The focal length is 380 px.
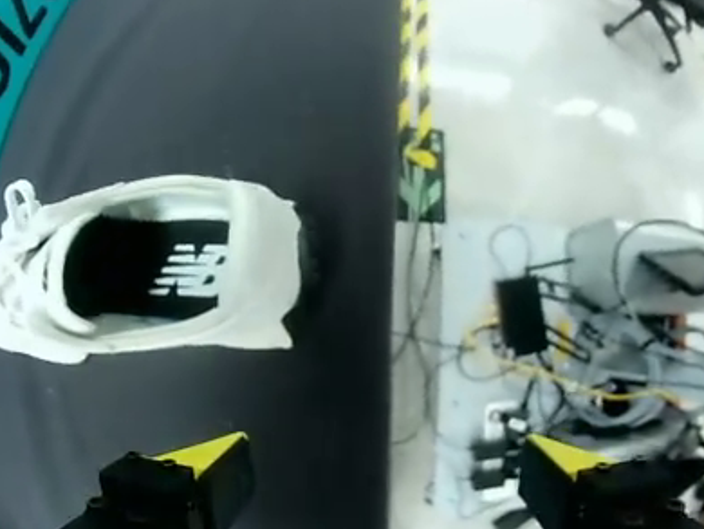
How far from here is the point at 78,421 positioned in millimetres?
225

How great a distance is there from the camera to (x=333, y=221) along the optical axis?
0.250 m

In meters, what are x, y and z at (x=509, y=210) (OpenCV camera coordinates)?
(0.457, -0.165, 1.041)

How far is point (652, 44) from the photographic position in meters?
1.193

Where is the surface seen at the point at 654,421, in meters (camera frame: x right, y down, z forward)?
(0.794, 0.403, 0.709)

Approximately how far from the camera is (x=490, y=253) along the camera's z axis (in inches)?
36.41

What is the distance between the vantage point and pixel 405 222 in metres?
1.032

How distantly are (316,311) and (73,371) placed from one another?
0.203 metres

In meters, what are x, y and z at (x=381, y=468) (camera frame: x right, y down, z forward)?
(0.018, 0.137, 0.230)

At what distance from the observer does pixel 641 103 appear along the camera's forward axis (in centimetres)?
113.5

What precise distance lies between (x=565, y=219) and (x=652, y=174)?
521 mm

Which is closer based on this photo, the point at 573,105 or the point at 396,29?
the point at 396,29

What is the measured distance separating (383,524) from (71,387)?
260 mm

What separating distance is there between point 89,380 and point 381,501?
235 millimetres

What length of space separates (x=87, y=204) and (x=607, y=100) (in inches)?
62.30

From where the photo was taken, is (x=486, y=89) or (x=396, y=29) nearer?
(x=396, y=29)

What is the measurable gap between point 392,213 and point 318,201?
50mm

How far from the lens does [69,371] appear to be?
23.0cm

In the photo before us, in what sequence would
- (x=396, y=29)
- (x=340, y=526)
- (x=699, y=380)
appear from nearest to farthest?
(x=340, y=526), (x=396, y=29), (x=699, y=380)

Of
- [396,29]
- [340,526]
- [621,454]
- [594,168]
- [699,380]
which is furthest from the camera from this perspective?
[594,168]

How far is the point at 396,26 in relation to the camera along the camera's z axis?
10.92 inches

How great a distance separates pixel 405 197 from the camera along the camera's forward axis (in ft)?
3.428

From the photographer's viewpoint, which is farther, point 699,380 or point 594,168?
point 594,168
